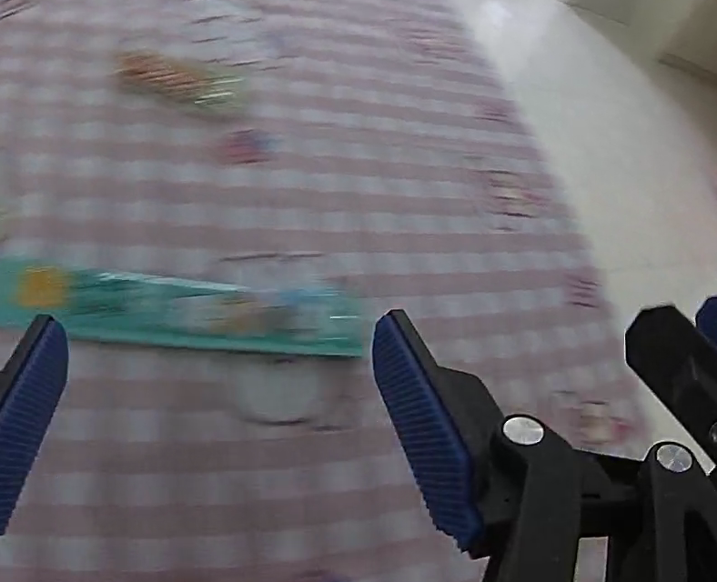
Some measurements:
Q: Depth check: which is nearer the camera, the teal wrapper seen at (173, 314) or the spot at pixel (687, 15)?
A: The teal wrapper seen at (173, 314).
Q: What distance is the spot at pixel (328, 120) from the camera at?
A: About 0.308 metres.
Q: Checking: how far is the pink checked tablecloth seen at (181, 526) from my camera right now?
A: About 0.177 metres.
Q: Where along the depth axis is the spot at pixel (577, 8), counting from the camera?
A: About 2.780 metres.
Q: How much distance separates the camera from the spot at pixel (432, 562)?
A: About 0.206 metres.
Q: How far is the spot at pixel (487, 95) from where the picture was taken?
A: About 0.390 metres.
